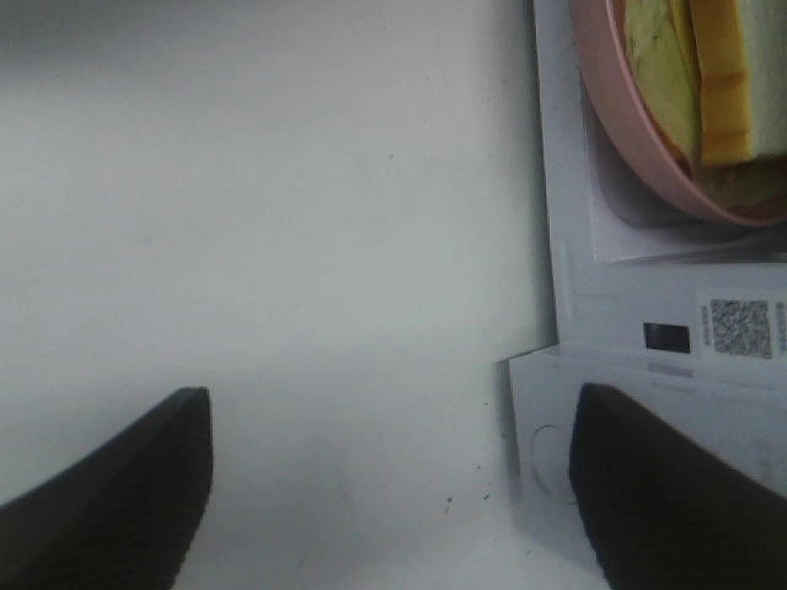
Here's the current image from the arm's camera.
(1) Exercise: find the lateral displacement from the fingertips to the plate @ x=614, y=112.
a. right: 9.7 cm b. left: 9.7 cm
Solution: a. right: 9.7 cm
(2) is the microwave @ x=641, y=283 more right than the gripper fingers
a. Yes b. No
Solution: a. Yes
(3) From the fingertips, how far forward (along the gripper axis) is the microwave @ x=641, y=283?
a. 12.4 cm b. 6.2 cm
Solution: a. 12.4 cm
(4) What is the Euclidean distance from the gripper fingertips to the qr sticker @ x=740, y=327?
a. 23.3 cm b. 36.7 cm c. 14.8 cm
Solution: c. 14.8 cm
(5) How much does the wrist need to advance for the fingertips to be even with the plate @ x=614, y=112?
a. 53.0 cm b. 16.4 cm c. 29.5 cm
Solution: b. 16.4 cm
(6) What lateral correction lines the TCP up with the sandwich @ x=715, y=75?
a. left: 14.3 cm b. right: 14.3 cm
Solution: b. right: 14.3 cm
